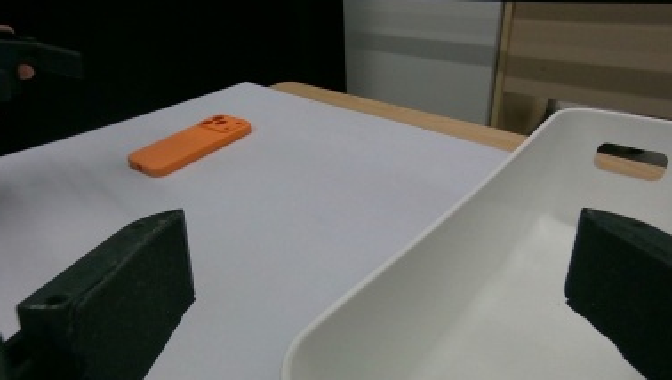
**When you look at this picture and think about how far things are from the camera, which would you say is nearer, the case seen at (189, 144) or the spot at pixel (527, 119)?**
case seen at (189, 144)

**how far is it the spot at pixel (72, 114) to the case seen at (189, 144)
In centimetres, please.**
72.1

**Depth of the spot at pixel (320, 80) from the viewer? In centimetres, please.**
168.0

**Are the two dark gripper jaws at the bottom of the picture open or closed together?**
Open, spread apart

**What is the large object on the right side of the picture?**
It is a white plastic bin with a cut-out handle.

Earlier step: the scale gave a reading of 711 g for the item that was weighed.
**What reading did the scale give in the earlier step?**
The scale gave a reading of 711 g.

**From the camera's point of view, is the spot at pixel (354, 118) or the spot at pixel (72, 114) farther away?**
spot at pixel (72, 114)

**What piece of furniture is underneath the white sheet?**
Table

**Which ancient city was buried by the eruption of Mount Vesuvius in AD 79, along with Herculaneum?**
Pompeii

